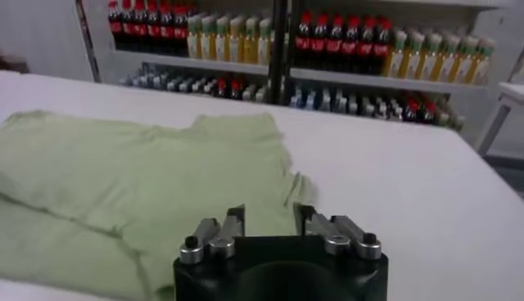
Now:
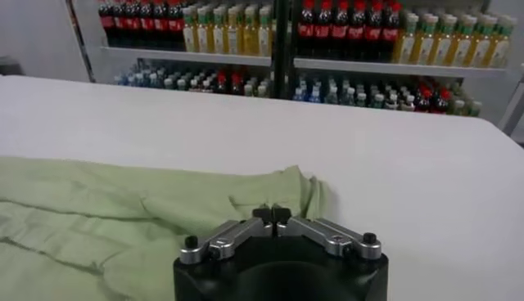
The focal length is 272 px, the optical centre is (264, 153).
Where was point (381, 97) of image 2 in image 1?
[372, 108]
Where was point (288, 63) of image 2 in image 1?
[285, 73]
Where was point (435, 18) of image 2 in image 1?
[422, 37]
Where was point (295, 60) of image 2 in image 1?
[292, 70]
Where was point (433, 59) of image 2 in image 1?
[420, 75]
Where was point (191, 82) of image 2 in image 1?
[193, 86]
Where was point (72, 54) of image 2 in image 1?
[78, 55]
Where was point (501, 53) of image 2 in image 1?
[482, 72]
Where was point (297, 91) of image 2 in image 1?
[293, 99]
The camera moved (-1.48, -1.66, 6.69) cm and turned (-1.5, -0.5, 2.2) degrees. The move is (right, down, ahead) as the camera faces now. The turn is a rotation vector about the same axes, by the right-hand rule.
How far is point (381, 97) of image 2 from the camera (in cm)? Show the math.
Same point in image 1: (372, 108)
Lens distortion: small
With the camera's turn undone = (372, 108) rotated by (1.5, 0.5, -2.2) degrees = (373, 96)
Disparity in x = 373 − 381 = -8 px, too small to triangulate
Depth by eye ≈ 125.2 cm
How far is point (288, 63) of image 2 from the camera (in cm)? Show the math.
Same point in image 1: (285, 73)
Lens distortion: small
With the camera's turn undone = (285, 73) rotated by (1.5, 0.5, -2.2) degrees = (284, 64)
Disparity in x = 284 − 288 = -4 px, too small to triangulate
Depth by eye ≈ 118.6 cm
